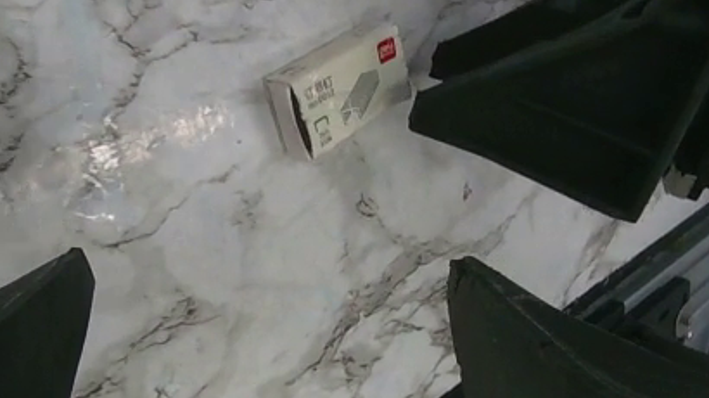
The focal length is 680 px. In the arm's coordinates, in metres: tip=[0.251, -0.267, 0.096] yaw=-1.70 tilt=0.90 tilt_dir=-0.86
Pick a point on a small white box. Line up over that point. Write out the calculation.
Small white box: at (327, 94)
Spot straight below the gripper: (104, 195)
Offset right in the image ≈ 0.077 m
Offset up in the image ≈ 0.026 m
Image right, in the arm's axes = (cos(yaw), sin(yaw)) = (cos(-1.70), sin(-1.70)) = (-0.129, -0.992)
Image up, in the arm's axes = (-sin(yaw), cos(yaw)) = (0.992, -0.129)
Move = offset right × image right + offset up × image up = 0.077 × (-0.129, -0.992) + 0.026 × (0.992, -0.129) = (0.016, -0.080) m
New position = tip + move = (0.251, -0.267) + (0.016, -0.080) = (0.267, -0.347) m
Distance to move = √(0.016² + (-0.080)²) = 0.082 m
Lined up before the move (within 0.02 m)? 0.082 ≥ 0.02, so no
